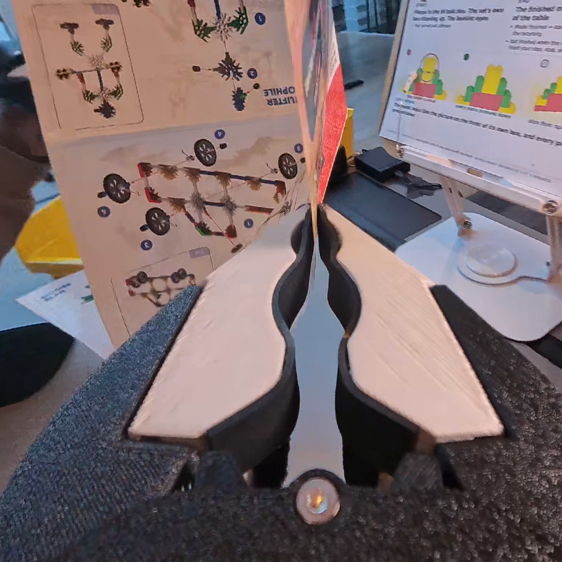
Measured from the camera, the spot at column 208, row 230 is 14.4cm away.
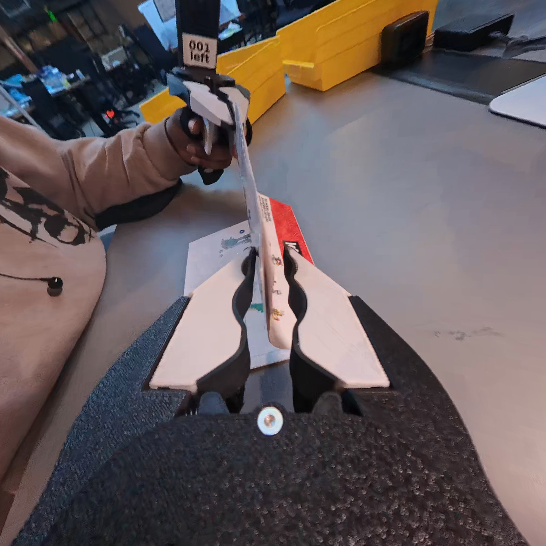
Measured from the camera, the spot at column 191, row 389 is 6.2cm away.
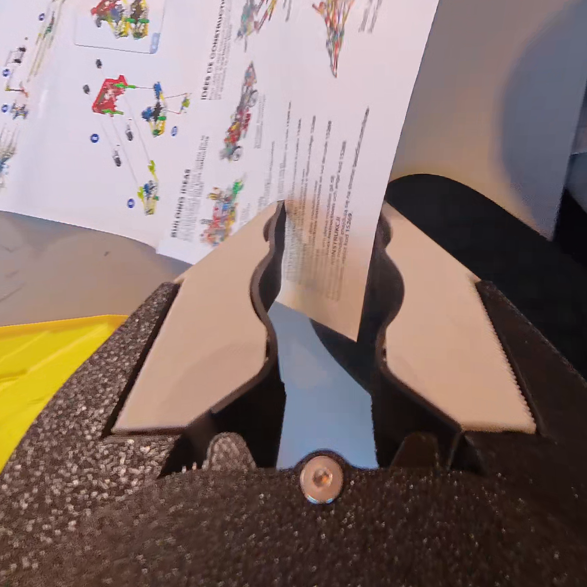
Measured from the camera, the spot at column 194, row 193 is 25.3cm away.
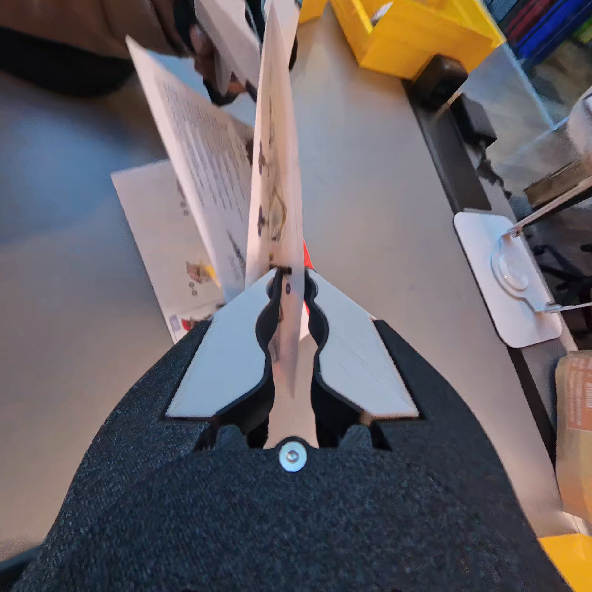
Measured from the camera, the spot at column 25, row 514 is 15.2cm away.
